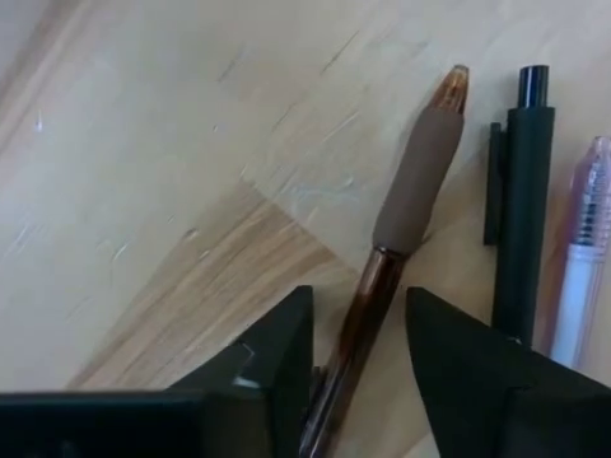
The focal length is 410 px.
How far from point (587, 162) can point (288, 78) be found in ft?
0.223

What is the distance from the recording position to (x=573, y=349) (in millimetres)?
90

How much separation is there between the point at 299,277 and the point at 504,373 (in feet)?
0.162

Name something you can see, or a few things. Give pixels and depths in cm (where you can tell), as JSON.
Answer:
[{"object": "clear pink pen", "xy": [584, 242]}, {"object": "black pen", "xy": [521, 204], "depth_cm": 8.6}, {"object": "brown pen", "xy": [415, 178], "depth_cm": 8.7}]

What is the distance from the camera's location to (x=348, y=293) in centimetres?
9.8

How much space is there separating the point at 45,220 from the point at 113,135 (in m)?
0.027

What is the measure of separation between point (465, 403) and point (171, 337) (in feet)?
0.227

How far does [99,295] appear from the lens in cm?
10.1

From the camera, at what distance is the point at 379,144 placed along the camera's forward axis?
0.297 feet

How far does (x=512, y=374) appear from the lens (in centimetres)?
6.1

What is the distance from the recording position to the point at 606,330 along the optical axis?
96mm

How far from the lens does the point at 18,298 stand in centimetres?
10.3

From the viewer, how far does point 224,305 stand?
100 mm

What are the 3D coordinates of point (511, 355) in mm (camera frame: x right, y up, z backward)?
(34, -21, -67)

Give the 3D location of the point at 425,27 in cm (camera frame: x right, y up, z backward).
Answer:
(2.5, 4.2, -8.5)
